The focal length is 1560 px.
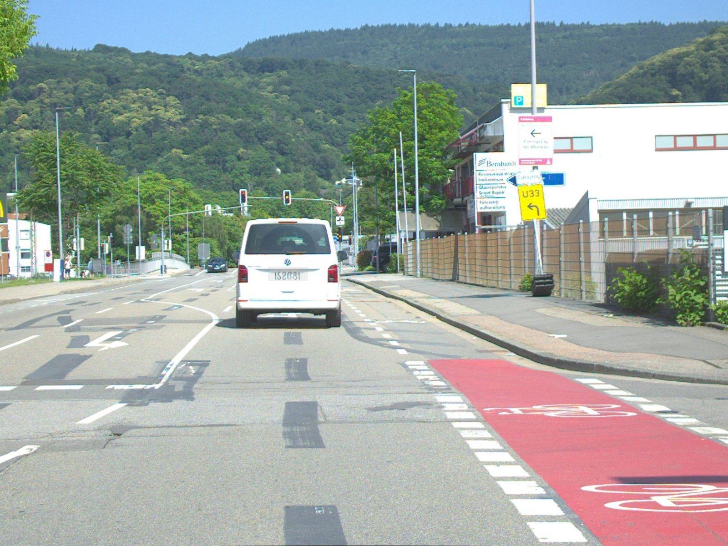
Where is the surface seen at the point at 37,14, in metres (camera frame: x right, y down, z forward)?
(-9.02, -7.10, 42.94)

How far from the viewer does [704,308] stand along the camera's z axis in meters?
22.9

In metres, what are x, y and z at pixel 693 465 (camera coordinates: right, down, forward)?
(2.20, 1.28, 10.45)

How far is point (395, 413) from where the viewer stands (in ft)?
45.1

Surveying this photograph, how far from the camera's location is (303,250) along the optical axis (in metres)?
27.1

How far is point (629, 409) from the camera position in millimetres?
14117

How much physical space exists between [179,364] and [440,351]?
4.22 m

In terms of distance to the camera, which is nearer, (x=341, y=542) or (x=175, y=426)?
(x=341, y=542)

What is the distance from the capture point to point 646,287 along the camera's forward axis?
86.5 ft

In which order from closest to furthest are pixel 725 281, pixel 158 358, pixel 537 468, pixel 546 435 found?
pixel 537 468
pixel 546 435
pixel 158 358
pixel 725 281

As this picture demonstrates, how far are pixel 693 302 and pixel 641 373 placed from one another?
19.0 feet

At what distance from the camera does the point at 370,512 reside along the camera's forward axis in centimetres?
860

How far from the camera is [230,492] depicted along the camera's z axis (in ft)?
30.7

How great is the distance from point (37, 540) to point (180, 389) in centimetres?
881

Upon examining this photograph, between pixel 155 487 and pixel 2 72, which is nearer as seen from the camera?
pixel 155 487

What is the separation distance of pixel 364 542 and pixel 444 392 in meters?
8.05

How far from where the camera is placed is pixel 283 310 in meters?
27.0

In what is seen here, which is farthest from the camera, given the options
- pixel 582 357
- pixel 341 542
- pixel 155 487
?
pixel 582 357

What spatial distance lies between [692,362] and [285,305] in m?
10.2

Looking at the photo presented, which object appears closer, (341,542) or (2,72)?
(341,542)

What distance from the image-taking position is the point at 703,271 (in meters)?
23.5

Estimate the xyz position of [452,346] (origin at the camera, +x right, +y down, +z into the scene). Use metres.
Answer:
(1.31, 1.08, 23.05)

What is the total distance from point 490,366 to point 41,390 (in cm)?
552
